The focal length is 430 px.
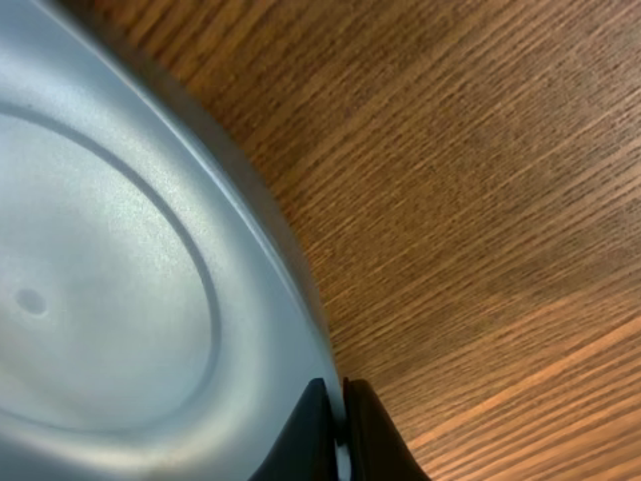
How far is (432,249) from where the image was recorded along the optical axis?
11.1 centimetres

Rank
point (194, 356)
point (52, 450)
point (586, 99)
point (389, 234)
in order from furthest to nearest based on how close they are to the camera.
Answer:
point (52, 450) > point (194, 356) > point (389, 234) > point (586, 99)

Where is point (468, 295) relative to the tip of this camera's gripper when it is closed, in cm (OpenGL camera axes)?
(3.4, 2.0, -2.1)

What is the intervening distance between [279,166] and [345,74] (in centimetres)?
2.7

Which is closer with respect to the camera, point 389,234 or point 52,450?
point 389,234

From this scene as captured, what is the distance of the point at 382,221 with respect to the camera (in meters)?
0.109

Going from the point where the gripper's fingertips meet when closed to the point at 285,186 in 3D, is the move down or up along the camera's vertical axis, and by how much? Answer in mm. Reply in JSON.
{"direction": "up", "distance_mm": 48}

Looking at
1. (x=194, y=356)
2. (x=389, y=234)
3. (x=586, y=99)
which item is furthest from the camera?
(x=194, y=356)

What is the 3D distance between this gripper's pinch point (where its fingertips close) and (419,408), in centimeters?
5.2

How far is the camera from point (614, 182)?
0.317 ft

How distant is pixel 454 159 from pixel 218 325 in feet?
0.262

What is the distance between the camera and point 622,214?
0.326ft

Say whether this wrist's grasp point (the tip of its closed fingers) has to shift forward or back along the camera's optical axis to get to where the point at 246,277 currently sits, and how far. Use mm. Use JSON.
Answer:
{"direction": "forward", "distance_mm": 23}

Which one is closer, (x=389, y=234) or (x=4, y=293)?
(x=389, y=234)

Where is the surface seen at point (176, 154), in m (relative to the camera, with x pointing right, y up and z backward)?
(-0.034, 0.021, -0.105)

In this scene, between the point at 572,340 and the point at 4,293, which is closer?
the point at 572,340

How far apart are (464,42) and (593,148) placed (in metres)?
0.038

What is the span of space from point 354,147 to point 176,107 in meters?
0.043

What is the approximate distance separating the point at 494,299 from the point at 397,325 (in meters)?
0.028

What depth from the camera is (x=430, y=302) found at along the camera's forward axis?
4.64 inches

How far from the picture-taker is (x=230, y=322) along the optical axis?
0.126 metres

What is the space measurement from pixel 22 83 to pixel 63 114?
0.43 inches

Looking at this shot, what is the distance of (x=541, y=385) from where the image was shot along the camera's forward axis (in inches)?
4.92

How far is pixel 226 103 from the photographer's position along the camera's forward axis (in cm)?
10.2

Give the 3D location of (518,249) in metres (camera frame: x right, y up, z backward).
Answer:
(0.051, -0.002, -0.107)

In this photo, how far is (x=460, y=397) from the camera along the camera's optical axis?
131mm

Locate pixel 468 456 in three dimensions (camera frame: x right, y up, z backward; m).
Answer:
(0.050, -0.072, -0.142)
